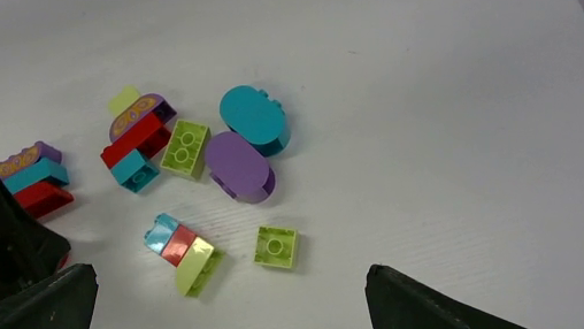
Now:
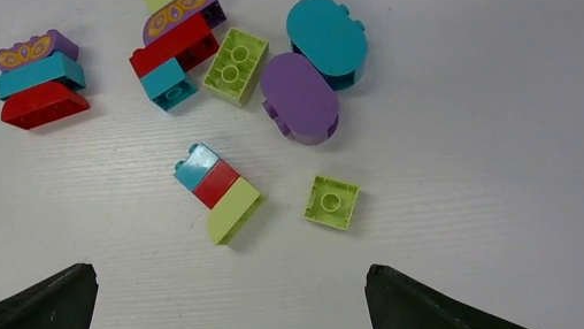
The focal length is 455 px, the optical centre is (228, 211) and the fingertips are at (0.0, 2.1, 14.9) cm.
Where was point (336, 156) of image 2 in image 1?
[277, 209]
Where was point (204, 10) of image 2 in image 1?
[155, 109]
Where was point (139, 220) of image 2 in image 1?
[120, 287]
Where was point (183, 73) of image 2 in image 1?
[144, 160]
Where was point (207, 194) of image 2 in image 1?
[172, 255]
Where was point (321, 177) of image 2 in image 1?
[264, 227]
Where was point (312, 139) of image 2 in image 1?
[253, 198]
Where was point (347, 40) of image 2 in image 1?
[268, 116]
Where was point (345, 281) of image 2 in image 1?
[300, 315]
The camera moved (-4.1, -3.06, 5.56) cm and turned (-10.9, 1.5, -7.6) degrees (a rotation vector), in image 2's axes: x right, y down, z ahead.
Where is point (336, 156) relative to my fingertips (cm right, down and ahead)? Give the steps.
In image 1: (277, 209)
Lens distortion: small
With the camera's turn undone = (277, 209) rotated by (10.9, -1.5, 7.6) degrees = (271, 128)
Disparity in x = 271 - 336 = -65 px
Pixels from centre = 271 - 228 = 43 px
Depth = (focal length · move right - pixels from centre · move ahead) / disparity = (455 · (-4.1) - 43 · 5.56) / (-65) = (-1865.5 - 239.08) / (-65) = -2104.58 / (-65) = 32.4 cm
Right of the camera = (x - centre x) · depth / focal length = (336 - 228) · 32.4 / 455 = 7.7 cm
Down from the camera = (y - centre y) · depth / focal length = (156 - 211) · 32.4 / 455 = -3.9 cm
From the fingertips = (right, down, depth) - fingertips = (7.7, -3.9, 32.4) - (0.0, 2.1, 14.9) = (7.7, -6.0, 17.5) cm
Would the fingertips close on that exact spot? no
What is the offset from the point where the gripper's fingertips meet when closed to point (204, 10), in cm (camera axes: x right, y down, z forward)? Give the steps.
In image 1: (155, 109)
Lens distortion: small
With the camera's turn undone = (155, 109) rotated by (10.9, -1.5, 7.6) degrees = (159, 2)
Disparity in x = 159 - 204 = -45 px
Pixels from centre = 159 - 228 = -69 px
Depth = (focal length · move right - pixels from centre · move ahead) / disparity = (455 · (-4.1) - (-69) · 5.56) / (-45) = (-1865.5 - (-383.64)) / (-45) = -1481.86 / (-45) = 32.9 cm
Right of the camera = (x - centre x) · depth / focal length = (204 - 228) · 32.9 / 455 = -1.7 cm
Down from the camera = (y - centre y) · depth / focal length = (10 - 211) · 32.9 / 455 = -14.5 cm
From the fingertips = (right, down, depth) - fingertips = (-1.7, -14.5, 32.9) - (0.0, 2.1, 14.9) = (-1.7, -16.6, 18.0) cm
Would the fingertips close on that exact spot? no
